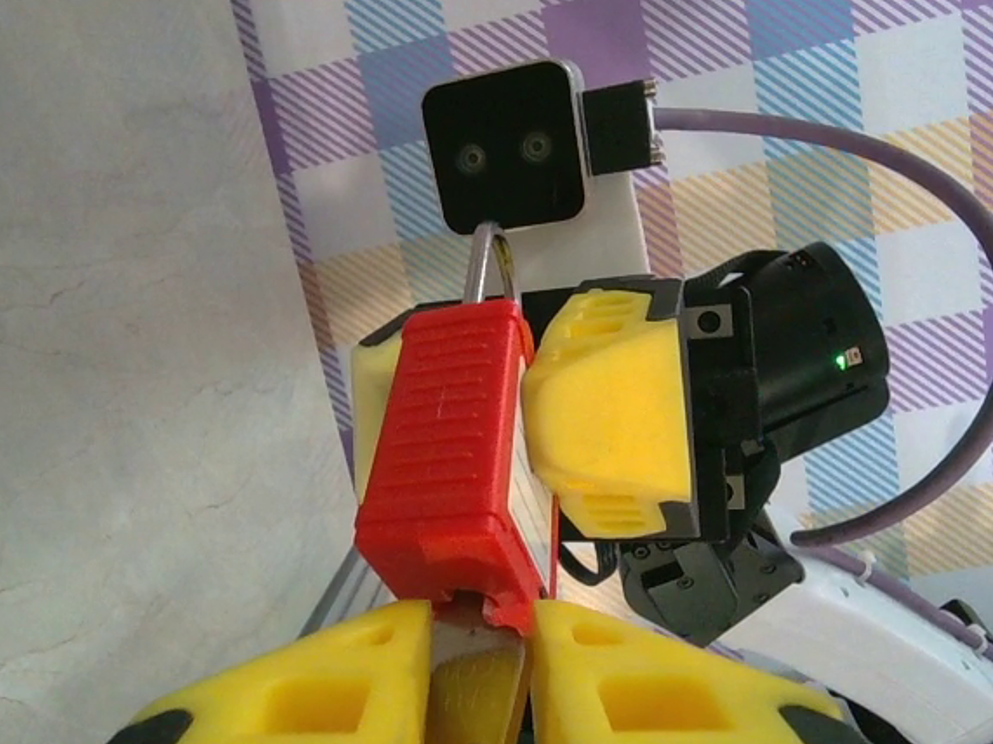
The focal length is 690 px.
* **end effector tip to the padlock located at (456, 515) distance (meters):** 0.019
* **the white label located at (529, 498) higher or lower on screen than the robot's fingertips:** higher
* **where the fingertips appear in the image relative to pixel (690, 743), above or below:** above
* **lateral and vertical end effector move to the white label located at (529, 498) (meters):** right: 0.008, up: 0.010
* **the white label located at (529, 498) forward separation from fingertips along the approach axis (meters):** 0.018
